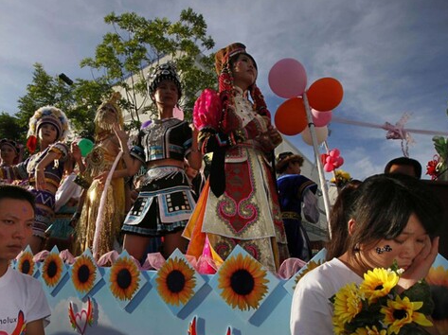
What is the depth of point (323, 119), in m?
3.707
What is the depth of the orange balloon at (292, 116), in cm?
300.0
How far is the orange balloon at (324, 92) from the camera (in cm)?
294.1
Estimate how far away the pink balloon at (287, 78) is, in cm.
285.7
